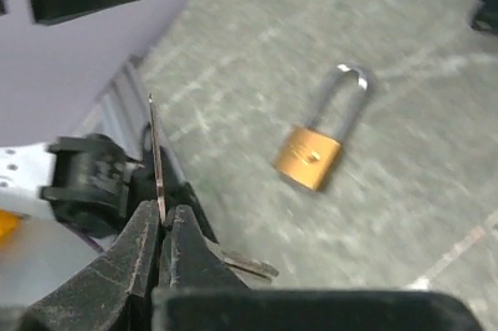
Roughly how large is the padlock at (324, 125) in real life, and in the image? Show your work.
Physical size ≈ 11.9 cm
Edge pixels: (293, 181), (357, 67)
Size in the image = √((357 − 293)² + (181 − 67)²) = 131 px
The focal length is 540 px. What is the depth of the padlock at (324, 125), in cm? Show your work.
Depth = focal length × physical size / size in the image = 540 × 11.9 / 131 = 49.1 cm
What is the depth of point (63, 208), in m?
0.504
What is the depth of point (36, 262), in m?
0.799
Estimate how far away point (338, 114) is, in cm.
48.2
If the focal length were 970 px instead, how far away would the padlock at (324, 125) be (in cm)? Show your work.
Depth = focal length × physical size / size in the image = 970 × 11.9 / 131 = 88.1 cm
